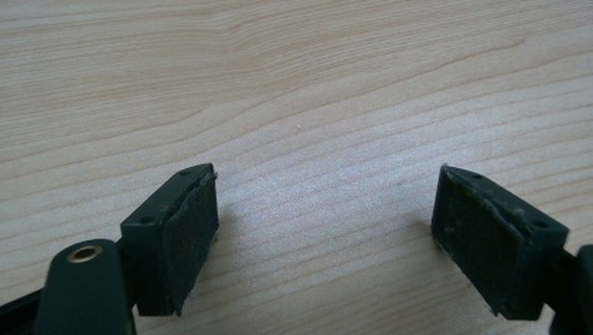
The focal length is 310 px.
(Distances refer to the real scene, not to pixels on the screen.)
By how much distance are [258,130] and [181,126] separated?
33 millimetres

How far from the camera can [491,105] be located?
0.449ft

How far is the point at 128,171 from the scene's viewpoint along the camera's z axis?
121 millimetres

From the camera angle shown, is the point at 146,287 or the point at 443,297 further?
the point at 443,297

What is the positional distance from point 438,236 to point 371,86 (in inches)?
2.82

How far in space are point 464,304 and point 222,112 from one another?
11.7cm

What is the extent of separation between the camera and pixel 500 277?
0.226ft

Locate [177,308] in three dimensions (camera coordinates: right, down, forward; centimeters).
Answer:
(-2.7, 3.2, 7.0)

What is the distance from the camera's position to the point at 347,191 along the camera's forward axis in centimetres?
11.8

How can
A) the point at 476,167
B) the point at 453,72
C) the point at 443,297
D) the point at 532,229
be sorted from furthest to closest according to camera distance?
the point at 453,72 > the point at 476,167 > the point at 443,297 > the point at 532,229

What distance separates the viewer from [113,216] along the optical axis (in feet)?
0.37

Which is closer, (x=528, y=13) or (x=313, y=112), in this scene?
(x=313, y=112)

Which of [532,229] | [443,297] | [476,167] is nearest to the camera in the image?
[532,229]

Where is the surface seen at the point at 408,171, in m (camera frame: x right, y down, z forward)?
(0.044, 0.002, 0.122)

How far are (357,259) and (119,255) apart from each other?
0.07 m

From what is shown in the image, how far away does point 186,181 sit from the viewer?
81 mm

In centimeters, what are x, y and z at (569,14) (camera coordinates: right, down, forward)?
(14.7, -8.2, 16.5)

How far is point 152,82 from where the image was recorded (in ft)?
0.46

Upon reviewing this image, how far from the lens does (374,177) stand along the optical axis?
121 mm

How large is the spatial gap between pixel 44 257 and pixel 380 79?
0.494 ft

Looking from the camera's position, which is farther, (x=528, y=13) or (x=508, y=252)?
(x=528, y=13)

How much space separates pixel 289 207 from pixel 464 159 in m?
0.07

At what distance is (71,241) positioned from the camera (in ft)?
0.36
